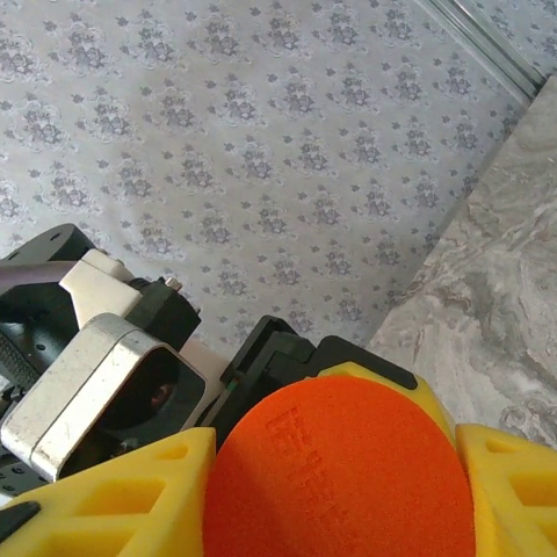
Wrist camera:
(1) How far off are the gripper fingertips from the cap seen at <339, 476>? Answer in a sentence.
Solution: The distance from the fingertips to the cap seen at <339, 476> is 11 mm.
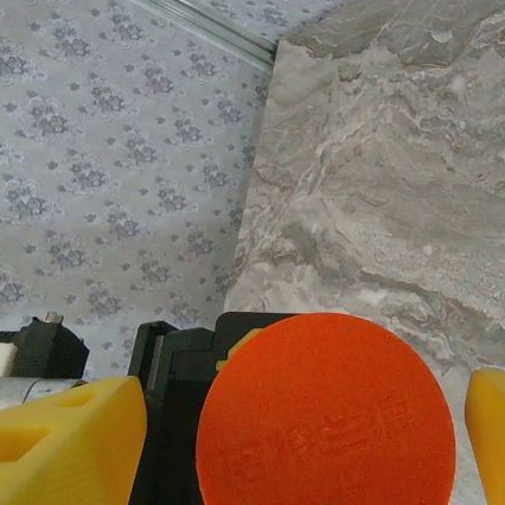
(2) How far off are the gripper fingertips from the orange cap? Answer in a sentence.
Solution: The distance from the fingertips to the orange cap is 6 mm.
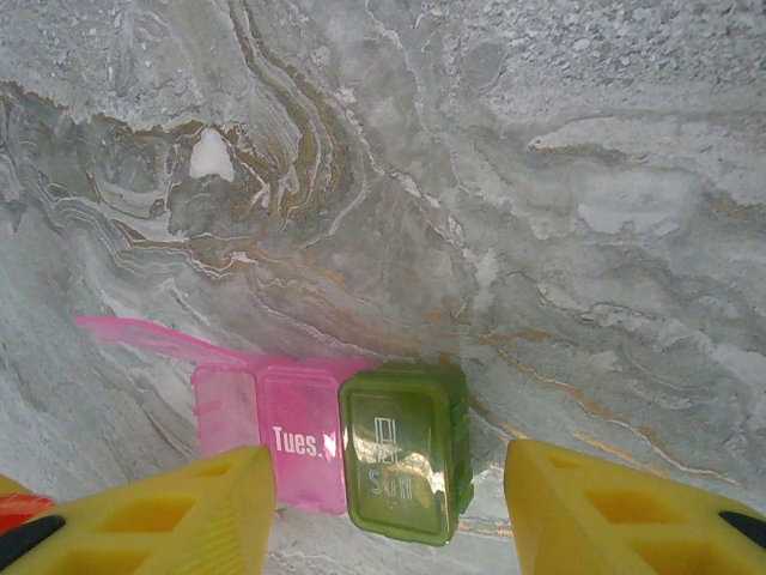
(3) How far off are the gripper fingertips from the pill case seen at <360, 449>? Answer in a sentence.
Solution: The distance from the fingertips to the pill case seen at <360, 449> is 26 mm.
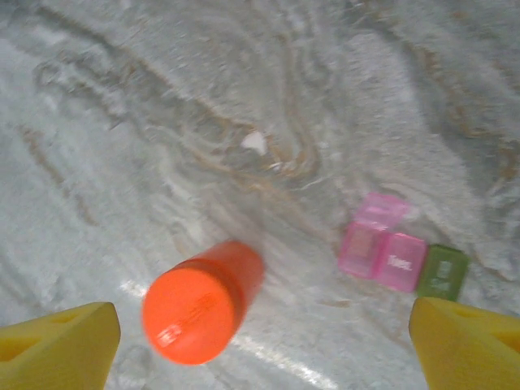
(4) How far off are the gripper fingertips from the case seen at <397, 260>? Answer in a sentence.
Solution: The distance from the fingertips to the case seen at <397, 260> is 169 mm.
